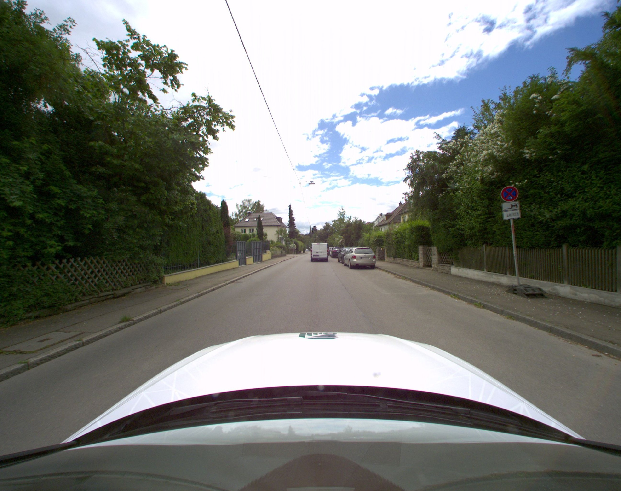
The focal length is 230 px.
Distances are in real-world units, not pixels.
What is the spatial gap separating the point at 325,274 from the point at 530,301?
847 cm

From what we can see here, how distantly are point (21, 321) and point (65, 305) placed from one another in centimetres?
75

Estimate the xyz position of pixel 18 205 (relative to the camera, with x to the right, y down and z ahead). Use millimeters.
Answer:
(-5631, -725, 4410)

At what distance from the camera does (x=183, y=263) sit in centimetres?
1049

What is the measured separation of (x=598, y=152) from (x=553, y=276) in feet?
9.58

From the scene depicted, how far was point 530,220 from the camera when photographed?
6267 mm

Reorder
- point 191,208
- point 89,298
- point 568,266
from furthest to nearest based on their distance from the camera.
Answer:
point 191,208
point 89,298
point 568,266

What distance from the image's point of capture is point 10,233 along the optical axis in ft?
13.9

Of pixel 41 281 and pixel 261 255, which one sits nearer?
pixel 41 281

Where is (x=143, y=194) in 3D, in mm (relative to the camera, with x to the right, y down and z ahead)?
(-5309, -1515, 7217)

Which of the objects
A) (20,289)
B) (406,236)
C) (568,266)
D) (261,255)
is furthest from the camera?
(261,255)

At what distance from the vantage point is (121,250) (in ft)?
22.9

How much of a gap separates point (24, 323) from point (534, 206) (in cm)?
1180

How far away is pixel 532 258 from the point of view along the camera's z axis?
6493 millimetres

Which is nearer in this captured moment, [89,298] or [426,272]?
[89,298]

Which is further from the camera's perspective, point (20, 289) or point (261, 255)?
point (261, 255)

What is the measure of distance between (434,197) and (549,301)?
6.55 metres

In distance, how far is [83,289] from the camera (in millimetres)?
5840

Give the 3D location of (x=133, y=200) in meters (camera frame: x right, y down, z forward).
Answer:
(-5.38, -1.27, 6.88)

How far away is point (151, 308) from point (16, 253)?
2.59 meters

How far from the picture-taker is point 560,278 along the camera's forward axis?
5734 mm

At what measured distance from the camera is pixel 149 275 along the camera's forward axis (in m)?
8.22

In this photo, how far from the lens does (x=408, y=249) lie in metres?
15.1
